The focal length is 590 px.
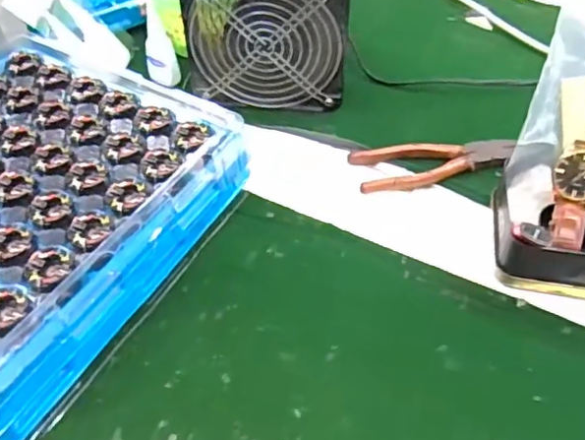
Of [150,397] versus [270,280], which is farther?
[270,280]

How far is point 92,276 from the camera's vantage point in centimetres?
38.5

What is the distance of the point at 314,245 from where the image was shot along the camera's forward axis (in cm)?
47.8

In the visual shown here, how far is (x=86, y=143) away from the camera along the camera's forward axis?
1.527 ft

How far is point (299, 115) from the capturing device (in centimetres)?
58.1

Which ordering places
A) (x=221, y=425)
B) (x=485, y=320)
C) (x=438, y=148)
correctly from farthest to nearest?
(x=438, y=148), (x=485, y=320), (x=221, y=425)

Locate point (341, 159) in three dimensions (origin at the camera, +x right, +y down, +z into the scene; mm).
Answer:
(44, -55, 535)

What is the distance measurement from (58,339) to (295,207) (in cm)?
22.5

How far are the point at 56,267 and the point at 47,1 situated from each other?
1.017ft

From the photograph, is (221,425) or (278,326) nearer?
(221,425)

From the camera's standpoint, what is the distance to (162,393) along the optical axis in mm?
398

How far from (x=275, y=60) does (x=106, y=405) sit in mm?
329

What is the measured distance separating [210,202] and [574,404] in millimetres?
291

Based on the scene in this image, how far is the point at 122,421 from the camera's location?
386mm

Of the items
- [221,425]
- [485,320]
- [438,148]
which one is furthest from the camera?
[438,148]

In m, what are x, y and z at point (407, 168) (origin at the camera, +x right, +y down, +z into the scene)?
(0.106, -0.047, 0.542)

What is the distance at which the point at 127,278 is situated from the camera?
396 mm

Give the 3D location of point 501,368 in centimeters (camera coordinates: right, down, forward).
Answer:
(14.5, 10.3, 41.2)

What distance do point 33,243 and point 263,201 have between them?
0.629 ft

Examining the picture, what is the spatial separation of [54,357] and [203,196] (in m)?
0.155

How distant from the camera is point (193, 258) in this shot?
0.466 metres

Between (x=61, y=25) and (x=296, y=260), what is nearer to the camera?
(x=296, y=260)

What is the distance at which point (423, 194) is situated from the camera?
0.516m
